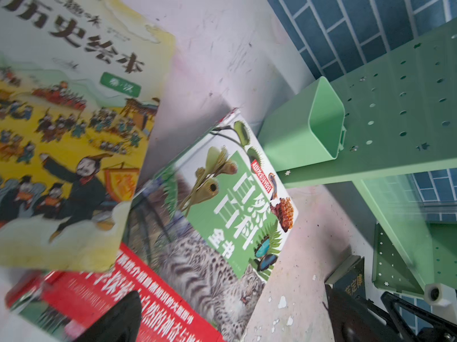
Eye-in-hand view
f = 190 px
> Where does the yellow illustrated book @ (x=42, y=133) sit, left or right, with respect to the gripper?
left
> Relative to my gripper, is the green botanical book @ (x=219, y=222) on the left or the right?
left
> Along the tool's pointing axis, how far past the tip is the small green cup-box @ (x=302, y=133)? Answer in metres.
0.156 m
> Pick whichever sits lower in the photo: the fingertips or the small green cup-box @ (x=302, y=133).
the fingertips
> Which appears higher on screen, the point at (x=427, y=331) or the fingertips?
the fingertips
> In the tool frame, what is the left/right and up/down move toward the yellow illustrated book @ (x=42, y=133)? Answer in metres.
0.136 m to the left and 0.059 m up
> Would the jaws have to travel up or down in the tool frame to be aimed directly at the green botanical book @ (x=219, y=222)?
down
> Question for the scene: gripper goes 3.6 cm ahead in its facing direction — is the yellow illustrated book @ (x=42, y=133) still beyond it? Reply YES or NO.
YES
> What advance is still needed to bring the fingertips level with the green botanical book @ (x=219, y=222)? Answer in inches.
4.1 in
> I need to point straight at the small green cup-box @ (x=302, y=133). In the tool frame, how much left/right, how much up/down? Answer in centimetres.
7.9 cm to the right and 4.2 cm up
